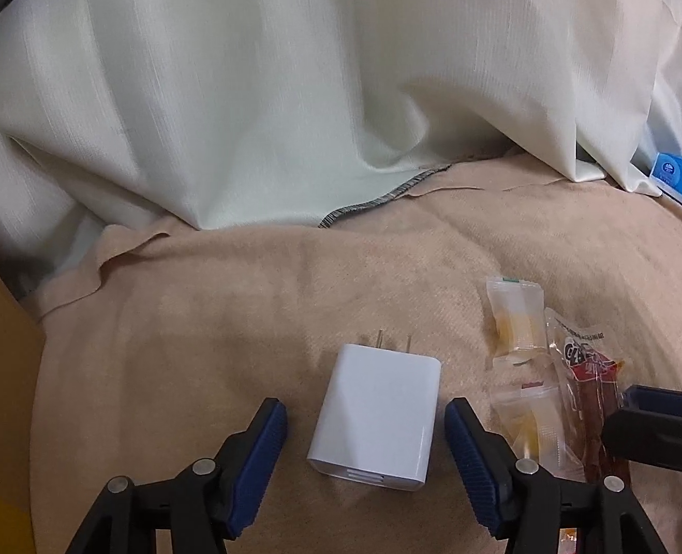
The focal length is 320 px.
> What's the camera depth reading for the surface at column 371, row 133, in m?
0.241 m
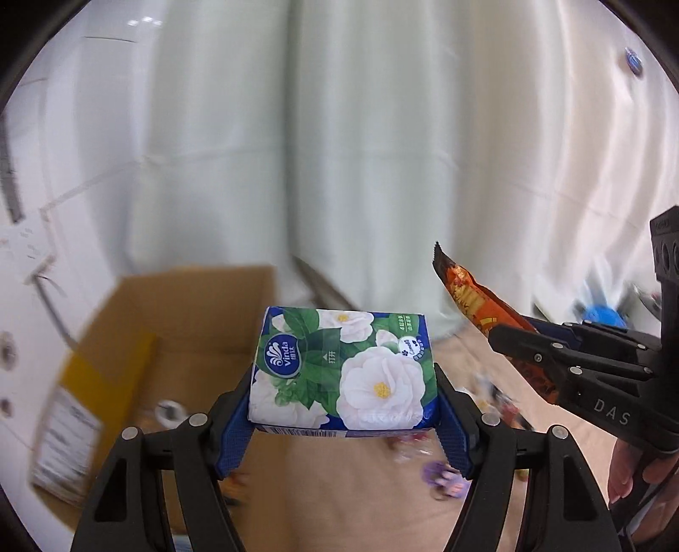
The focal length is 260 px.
> What's the camera depth reading for the surface at column 180, row 376, in m?
0.358 m
